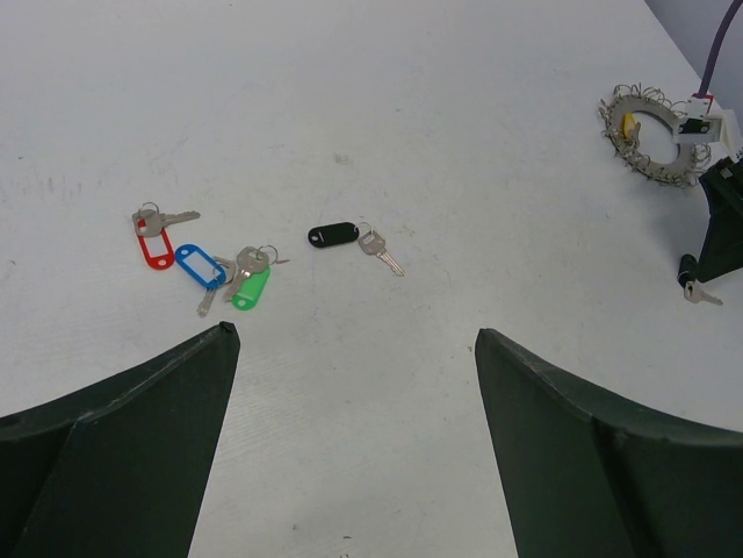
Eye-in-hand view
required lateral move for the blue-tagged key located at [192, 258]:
Left
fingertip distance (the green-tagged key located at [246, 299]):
0.25 m
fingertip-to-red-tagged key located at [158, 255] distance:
0.28 m
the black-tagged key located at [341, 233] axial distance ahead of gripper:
0.22 m
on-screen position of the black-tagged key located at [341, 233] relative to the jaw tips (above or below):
Above
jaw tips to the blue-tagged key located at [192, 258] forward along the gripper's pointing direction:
0.17 m
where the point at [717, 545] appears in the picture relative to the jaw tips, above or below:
Below
